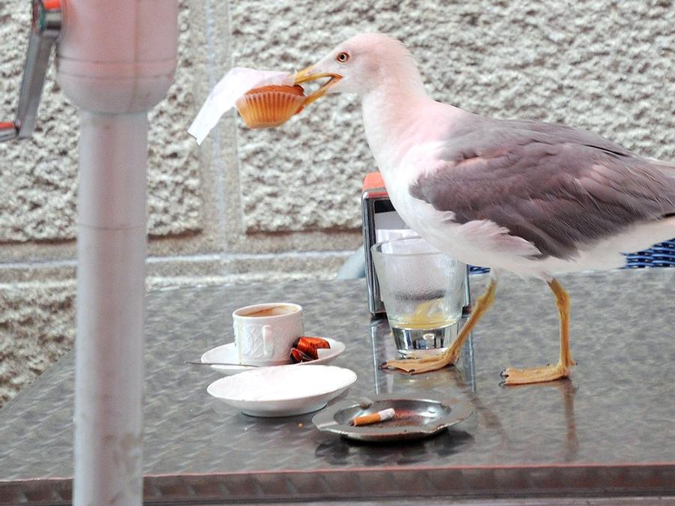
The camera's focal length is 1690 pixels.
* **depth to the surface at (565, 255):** 1.40 m
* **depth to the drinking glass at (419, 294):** 1.52 m
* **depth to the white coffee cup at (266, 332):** 1.48 m
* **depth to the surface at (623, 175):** 1.39 m
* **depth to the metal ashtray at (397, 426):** 1.29 m
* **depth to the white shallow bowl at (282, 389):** 1.39 m
